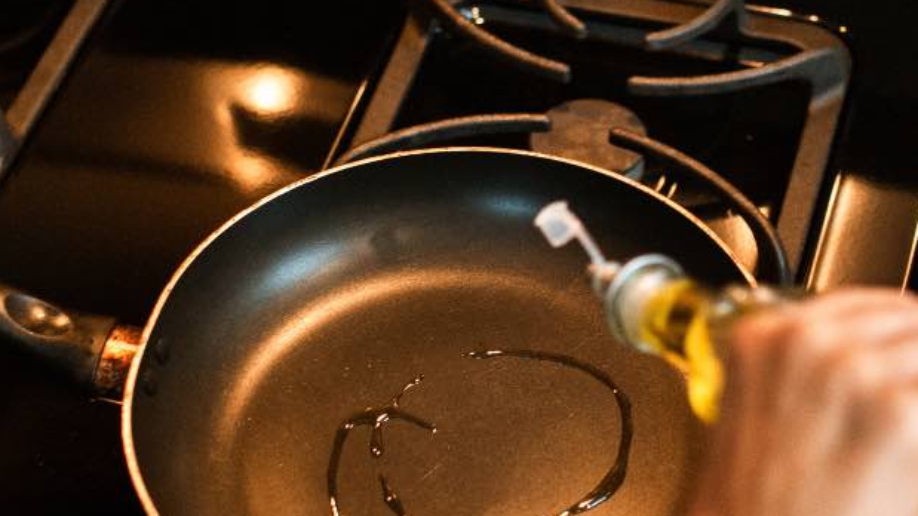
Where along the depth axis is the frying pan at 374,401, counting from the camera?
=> ~126.9 centimetres
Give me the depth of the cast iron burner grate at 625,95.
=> ~138.9 centimetres
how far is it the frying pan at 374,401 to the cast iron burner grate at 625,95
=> ~22.8 centimetres
